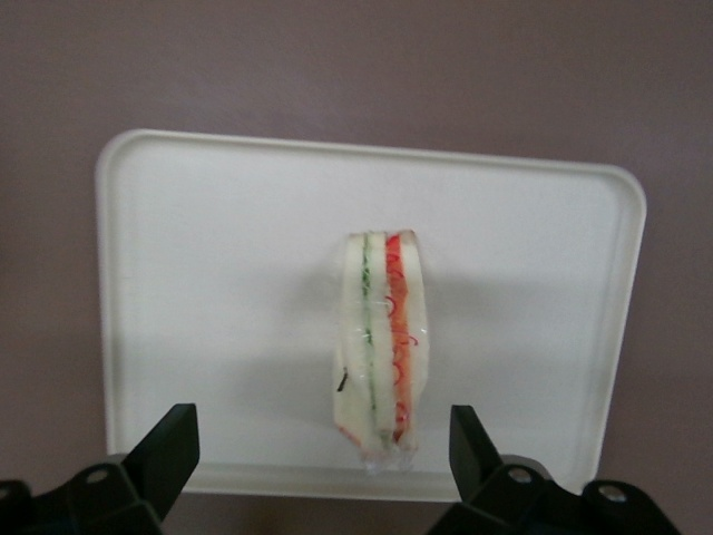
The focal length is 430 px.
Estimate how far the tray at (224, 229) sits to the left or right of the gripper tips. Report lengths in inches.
Estimate: 3.2 inches left.
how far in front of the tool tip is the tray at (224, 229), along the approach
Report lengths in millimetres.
Roughly 151 millimetres ahead of the tips.
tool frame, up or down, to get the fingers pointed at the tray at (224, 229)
The gripper should go up.
